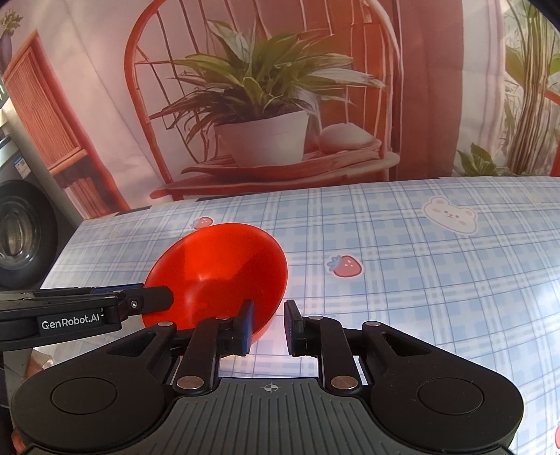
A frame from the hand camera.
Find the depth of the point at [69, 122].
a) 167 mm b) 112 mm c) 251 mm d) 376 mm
d)
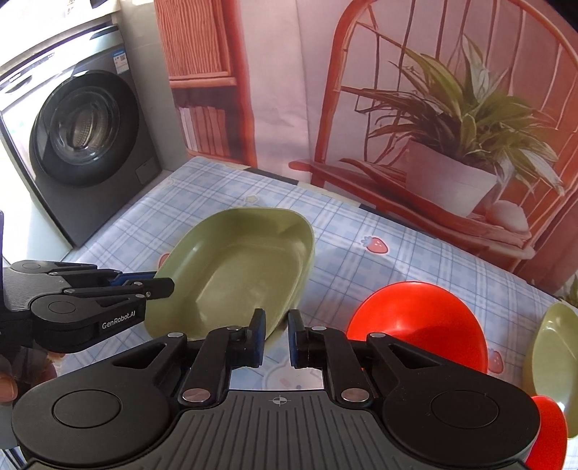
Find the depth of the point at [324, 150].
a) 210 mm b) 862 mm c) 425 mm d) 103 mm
c)
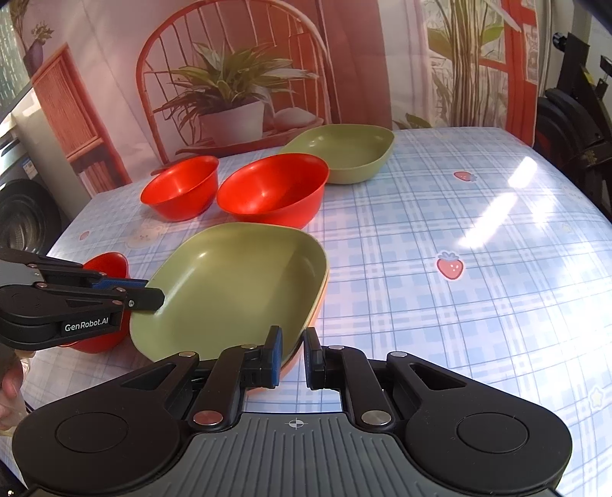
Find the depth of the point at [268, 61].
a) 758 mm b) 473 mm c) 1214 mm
b)
